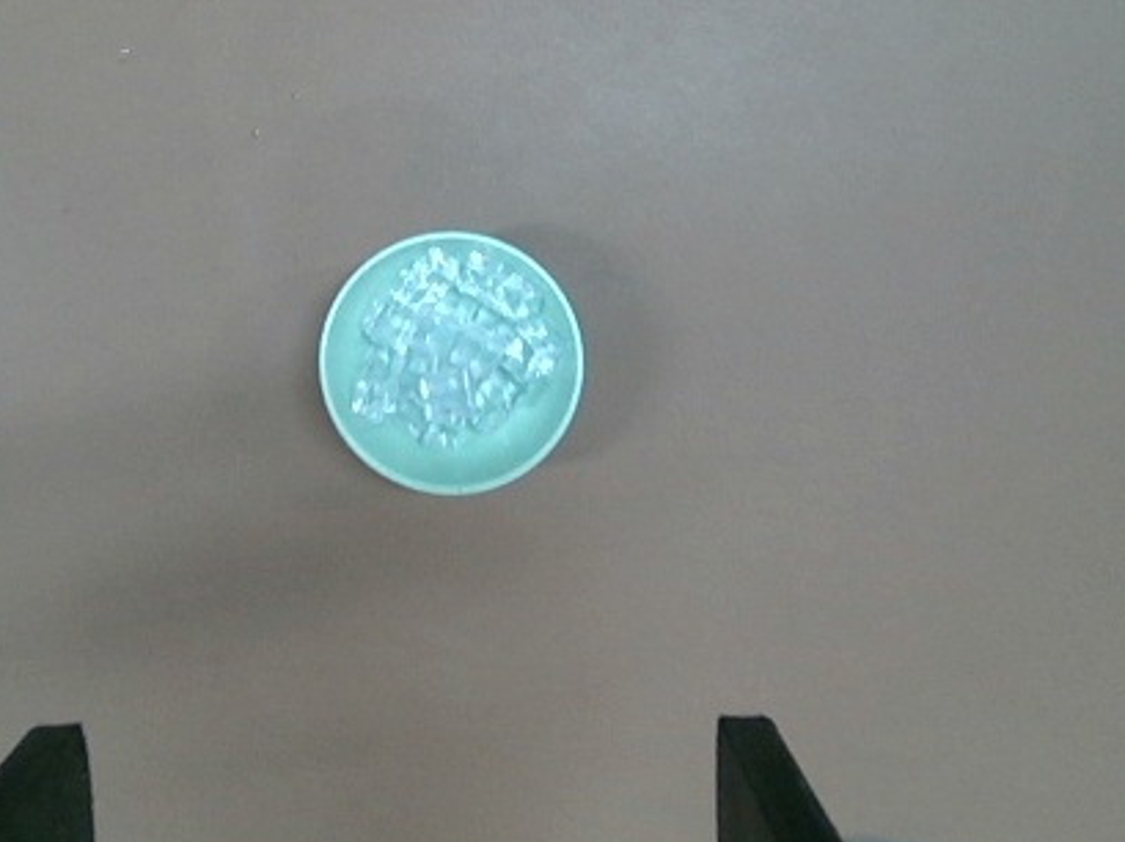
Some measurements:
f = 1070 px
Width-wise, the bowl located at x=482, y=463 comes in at 13.5 cm.
